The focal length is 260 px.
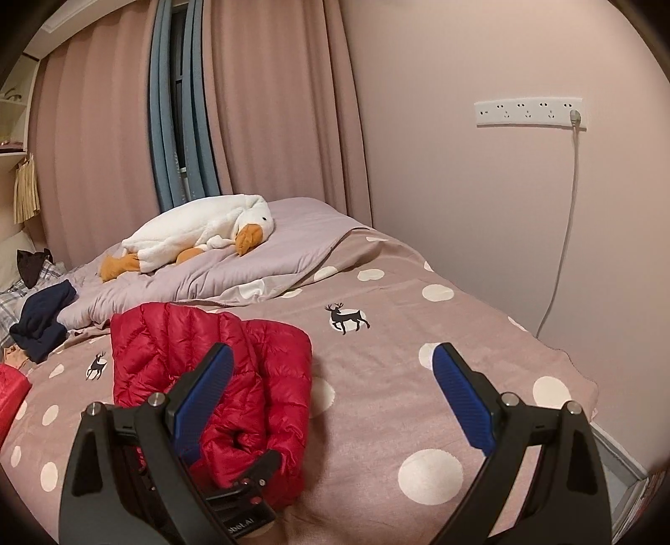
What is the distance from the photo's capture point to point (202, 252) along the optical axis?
2.416ft

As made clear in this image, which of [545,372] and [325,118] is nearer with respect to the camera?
[545,372]

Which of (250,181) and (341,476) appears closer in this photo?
(341,476)

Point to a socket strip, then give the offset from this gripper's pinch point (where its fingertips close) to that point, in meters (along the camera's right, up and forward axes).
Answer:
(528,111), offset (0.550, 0.504, 0.337)

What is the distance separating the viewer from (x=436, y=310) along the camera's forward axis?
457 mm

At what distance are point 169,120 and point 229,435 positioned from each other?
154.7 centimetres

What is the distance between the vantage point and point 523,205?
62.2cm

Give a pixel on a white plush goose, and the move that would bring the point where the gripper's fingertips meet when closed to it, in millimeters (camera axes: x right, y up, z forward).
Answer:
(201, 238), offset (-442, 154, 629)

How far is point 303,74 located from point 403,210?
3.291 ft

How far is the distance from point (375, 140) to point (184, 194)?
3.748 feet

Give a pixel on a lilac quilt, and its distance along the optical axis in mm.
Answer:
(251, 272), 647 mm

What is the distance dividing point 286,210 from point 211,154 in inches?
22.51

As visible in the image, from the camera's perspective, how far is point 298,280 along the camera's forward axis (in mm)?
620

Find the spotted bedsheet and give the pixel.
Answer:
[419, 335]

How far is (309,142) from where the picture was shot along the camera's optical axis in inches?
52.90

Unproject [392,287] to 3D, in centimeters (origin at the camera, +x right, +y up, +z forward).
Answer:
(12.5, -2.8, 55.8)

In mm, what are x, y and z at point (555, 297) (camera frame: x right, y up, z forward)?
(665, -69, 569)

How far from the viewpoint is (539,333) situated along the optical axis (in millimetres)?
644

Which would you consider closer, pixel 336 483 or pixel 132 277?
pixel 336 483

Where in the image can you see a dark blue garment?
(42, 322)

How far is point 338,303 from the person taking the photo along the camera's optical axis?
53.1 centimetres

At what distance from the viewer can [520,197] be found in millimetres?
625
